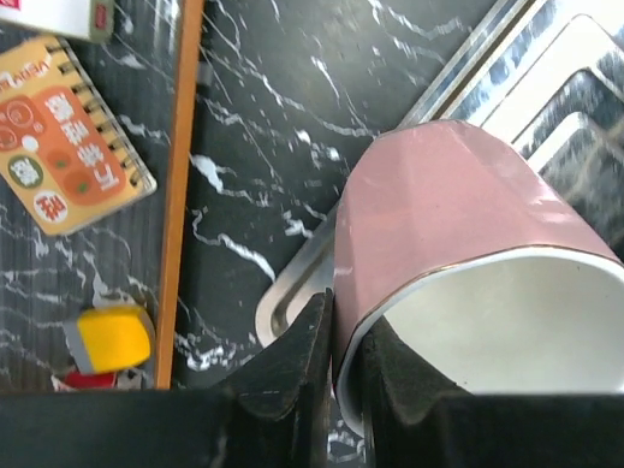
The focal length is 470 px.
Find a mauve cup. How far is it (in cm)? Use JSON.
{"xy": [458, 247], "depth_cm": 10.6}
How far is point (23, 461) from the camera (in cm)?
3.1
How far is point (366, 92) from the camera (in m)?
0.30
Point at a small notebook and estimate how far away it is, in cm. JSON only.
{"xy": [57, 144], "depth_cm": 29.1}
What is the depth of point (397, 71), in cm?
29.5
